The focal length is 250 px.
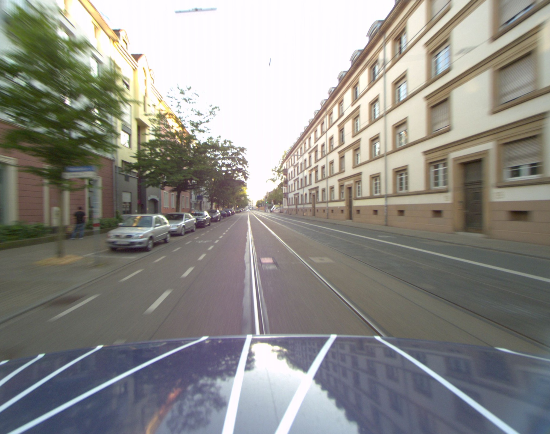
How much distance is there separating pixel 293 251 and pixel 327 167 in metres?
26.6

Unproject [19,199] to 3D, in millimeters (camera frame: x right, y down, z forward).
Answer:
(-11783, -810, 10222)

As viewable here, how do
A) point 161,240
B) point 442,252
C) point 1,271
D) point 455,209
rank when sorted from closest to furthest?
point 1,271
point 442,252
point 161,240
point 455,209

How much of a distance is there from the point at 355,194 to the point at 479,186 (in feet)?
43.2

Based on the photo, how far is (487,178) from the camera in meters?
12.1

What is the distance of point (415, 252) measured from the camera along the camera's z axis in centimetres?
970

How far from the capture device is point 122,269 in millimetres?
7090

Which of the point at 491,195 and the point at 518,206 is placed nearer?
the point at 518,206

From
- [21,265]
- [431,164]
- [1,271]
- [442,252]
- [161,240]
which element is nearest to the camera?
[1,271]

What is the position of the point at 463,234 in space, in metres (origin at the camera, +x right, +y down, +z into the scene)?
(9.23, 0.84, 13.46)

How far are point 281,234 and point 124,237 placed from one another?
30.5 ft

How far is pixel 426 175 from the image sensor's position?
15.8m

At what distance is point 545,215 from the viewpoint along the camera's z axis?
9998 mm

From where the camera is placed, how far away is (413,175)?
668 inches

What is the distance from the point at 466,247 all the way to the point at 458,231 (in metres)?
3.36

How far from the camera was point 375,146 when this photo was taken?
881 inches

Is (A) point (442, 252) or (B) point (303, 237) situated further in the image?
(B) point (303, 237)

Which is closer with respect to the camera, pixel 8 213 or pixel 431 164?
pixel 8 213

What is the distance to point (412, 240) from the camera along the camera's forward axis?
43.2ft

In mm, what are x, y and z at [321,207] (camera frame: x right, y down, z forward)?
(6480, -1452, 37359)

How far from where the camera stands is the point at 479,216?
13.0 meters

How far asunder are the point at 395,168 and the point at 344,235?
24.3 ft

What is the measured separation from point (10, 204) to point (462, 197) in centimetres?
2142
